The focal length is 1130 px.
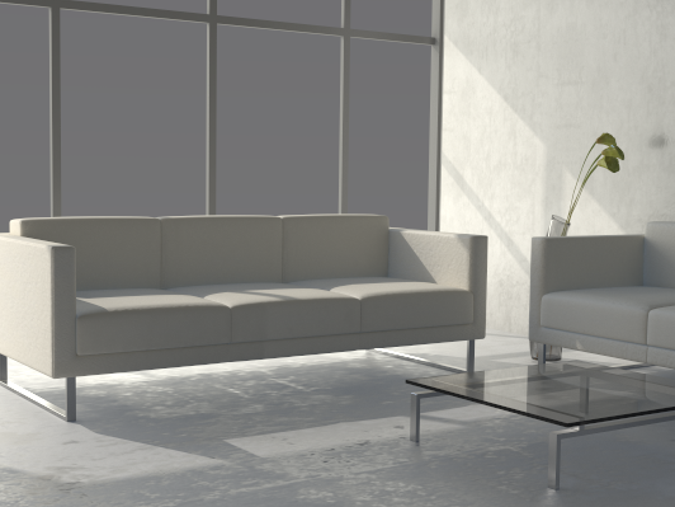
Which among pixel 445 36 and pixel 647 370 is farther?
pixel 445 36

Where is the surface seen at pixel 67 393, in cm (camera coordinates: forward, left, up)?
(379, 90, -47)

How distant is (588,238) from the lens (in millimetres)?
4753

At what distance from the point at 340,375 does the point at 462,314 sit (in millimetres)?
570

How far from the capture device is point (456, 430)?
12.2 feet

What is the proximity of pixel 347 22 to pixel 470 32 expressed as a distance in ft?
4.13

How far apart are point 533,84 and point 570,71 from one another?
0.89 ft

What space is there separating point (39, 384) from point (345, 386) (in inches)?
47.2

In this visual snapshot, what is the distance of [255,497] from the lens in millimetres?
2944

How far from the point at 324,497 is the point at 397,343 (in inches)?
63.6

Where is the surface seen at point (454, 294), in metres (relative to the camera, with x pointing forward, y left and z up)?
(4.64, -0.49, -0.17)

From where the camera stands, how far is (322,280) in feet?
16.1

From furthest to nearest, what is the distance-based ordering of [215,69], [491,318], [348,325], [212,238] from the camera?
1. [215,69]
2. [491,318]
3. [212,238]
4. [348,325]

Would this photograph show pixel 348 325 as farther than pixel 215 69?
No

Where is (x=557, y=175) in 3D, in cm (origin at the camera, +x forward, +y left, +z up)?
(571, -112, 39)

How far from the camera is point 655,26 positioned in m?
5.15

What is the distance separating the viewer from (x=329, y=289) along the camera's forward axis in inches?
182

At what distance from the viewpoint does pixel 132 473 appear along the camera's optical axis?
3.17 m

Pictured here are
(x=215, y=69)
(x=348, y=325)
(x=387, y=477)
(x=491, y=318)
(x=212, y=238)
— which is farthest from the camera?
(x=215, y=69)

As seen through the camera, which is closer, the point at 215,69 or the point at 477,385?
the point at 477,385

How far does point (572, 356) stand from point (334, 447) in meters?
2.12

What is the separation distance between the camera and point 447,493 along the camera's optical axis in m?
2.99

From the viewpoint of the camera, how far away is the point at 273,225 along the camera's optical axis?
15.9 feet
